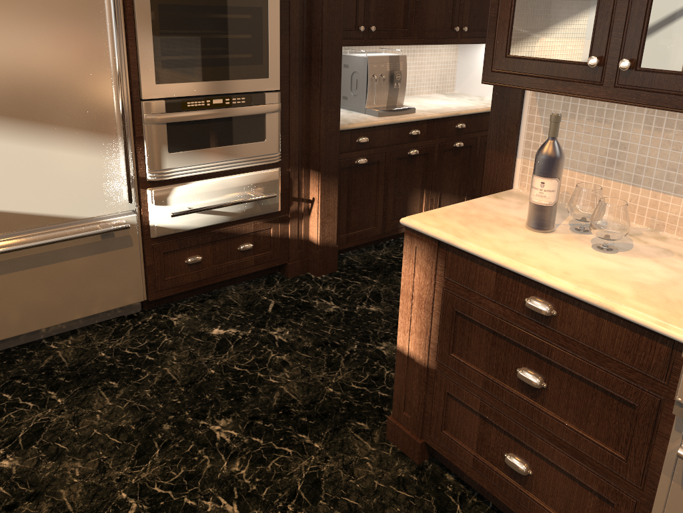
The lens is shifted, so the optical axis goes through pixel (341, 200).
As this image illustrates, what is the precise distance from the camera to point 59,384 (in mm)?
2531

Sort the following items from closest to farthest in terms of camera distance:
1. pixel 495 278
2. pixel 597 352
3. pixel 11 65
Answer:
pixel 597 352 → pixel 495 278 → pixel 11 65

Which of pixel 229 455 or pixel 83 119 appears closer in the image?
pixel 229 455

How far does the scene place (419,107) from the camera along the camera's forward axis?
13.8 ft

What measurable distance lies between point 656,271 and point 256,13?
221cm

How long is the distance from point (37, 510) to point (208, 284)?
148 cm

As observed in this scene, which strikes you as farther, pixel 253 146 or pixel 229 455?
pixel 253 146

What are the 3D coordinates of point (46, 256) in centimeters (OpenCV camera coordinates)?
(-134, 25, 267)

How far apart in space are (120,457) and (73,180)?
4.00 ft

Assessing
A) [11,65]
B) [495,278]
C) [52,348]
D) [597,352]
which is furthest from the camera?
[52,348]

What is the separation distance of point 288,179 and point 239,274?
61 cm

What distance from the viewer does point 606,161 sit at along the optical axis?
6.69 ft

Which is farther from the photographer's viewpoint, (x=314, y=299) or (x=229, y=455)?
(x=314, y=299)

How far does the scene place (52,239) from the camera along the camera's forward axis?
2.63m

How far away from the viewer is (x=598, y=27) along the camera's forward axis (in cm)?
168

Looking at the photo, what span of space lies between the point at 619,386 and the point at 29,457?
6.53 ft

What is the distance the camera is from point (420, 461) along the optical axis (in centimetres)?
215

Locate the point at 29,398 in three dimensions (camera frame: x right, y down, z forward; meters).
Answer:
(-1.29, 0.82, 2.44)

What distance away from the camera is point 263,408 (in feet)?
7.94

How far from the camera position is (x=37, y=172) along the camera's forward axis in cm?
256

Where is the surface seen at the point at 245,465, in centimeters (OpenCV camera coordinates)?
(-35, 95, 212)

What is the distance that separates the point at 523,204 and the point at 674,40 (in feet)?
2.58

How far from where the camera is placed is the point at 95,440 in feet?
7.27
